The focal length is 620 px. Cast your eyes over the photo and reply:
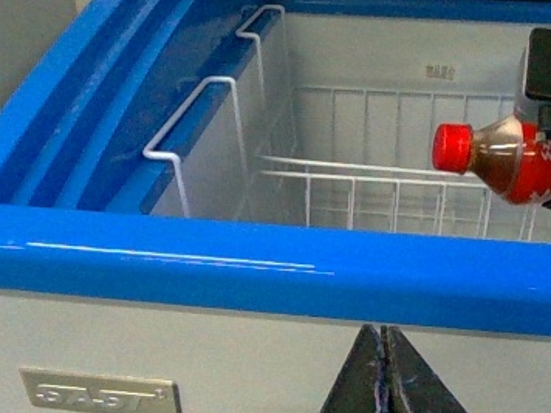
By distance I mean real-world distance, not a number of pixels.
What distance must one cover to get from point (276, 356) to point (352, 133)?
539 millimetres

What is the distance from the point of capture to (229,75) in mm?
478

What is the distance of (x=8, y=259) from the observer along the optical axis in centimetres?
24.2

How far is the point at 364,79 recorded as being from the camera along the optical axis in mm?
716

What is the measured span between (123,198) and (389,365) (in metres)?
0.254

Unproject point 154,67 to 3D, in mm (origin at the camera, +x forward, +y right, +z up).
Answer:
(375, -72, 83)

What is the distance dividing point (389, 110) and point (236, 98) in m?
0.302

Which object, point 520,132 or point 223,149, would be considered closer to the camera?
point 520,132

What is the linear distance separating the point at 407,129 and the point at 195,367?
1.782ft

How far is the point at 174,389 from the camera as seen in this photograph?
265 mm

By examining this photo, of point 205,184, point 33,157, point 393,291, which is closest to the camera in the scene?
point 393,291

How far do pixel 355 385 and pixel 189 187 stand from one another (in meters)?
0.306

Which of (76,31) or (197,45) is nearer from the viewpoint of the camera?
(76,31)

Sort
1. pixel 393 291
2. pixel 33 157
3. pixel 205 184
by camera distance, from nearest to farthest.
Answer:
pixel 393 291 → pixel 33 157 → pixel 205 184

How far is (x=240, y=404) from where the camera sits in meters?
0.264

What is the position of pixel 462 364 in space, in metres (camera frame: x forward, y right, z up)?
(0.232, 0.072, -0.061)

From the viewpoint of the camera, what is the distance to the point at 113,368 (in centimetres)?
26.6

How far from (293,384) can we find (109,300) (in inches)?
3.19

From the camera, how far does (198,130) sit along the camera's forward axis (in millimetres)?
401

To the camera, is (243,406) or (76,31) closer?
(243,406)

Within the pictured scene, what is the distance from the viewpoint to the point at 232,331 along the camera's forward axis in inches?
9.58

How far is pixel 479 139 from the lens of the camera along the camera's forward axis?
0.327 metres

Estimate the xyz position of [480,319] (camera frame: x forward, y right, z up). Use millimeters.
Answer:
(216, 74, -41)
